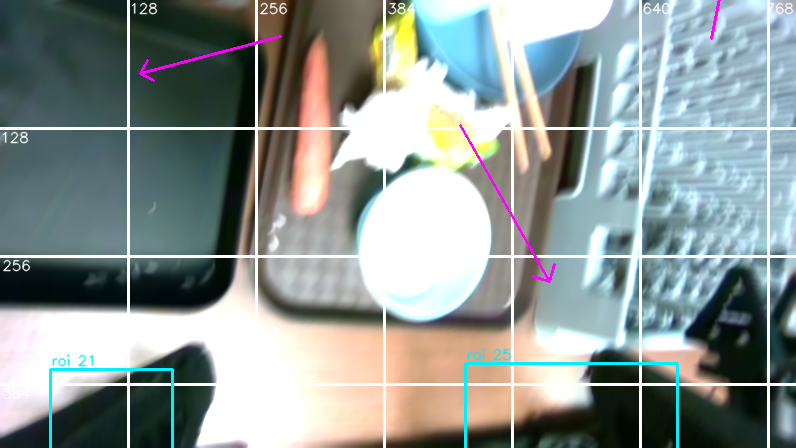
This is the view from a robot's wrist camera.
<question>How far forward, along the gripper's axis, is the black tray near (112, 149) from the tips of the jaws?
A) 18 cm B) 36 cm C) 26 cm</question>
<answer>A</answer>
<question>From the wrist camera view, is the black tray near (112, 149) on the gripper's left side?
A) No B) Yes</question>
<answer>B</answer>
